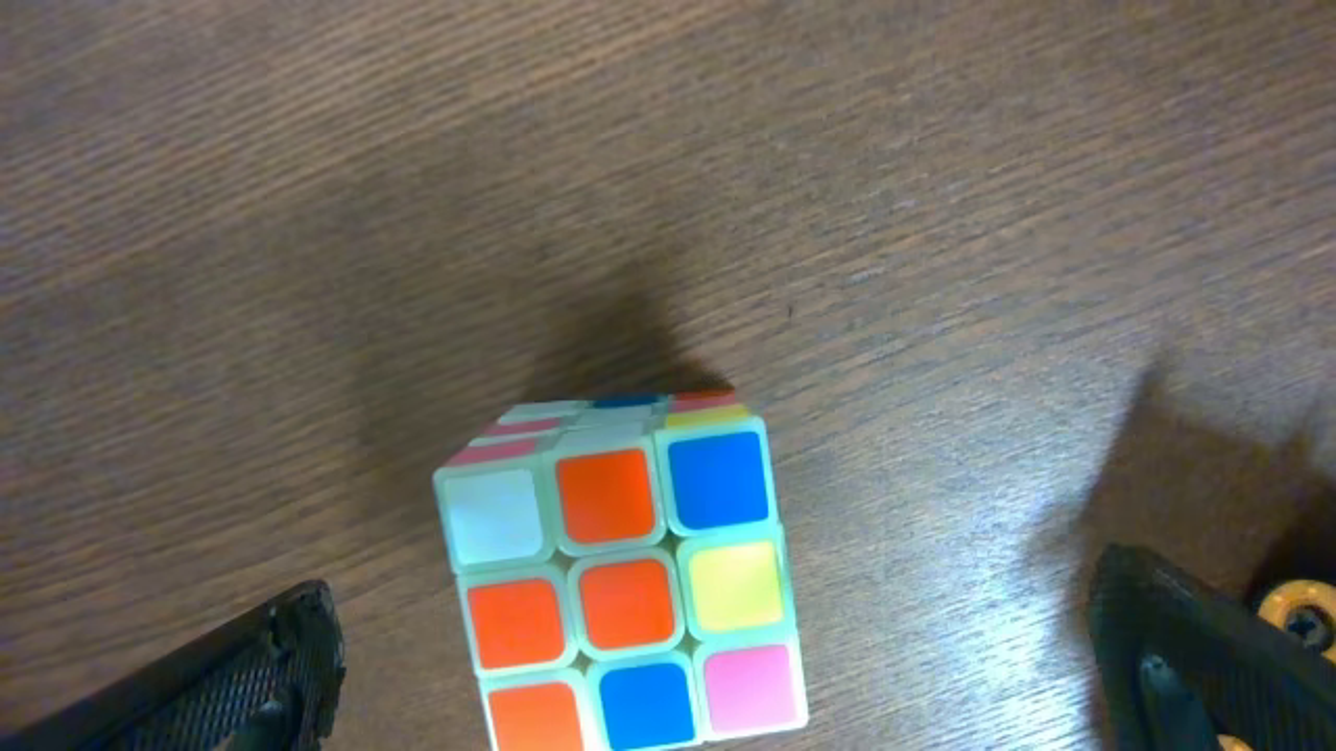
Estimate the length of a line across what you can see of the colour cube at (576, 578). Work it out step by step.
Real span ≈ 5.5 cm
Opposite edges: (460, 595), (783, 550)
Apparent span = √((783 − 460)² + (595 − 550)²) = 326 px
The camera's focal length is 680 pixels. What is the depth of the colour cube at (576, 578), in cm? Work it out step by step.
Distance = focal length × real span / apparent span = 680 × 5.5 / 326 = 11.5 cm
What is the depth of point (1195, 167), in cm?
16.4
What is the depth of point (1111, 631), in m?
0.087
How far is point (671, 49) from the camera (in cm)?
16.0
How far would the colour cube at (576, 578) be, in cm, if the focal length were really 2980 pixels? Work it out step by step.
Distance = focal length × real span / apparent span = 2980 × 5.5 / 326 = 50.3 cm
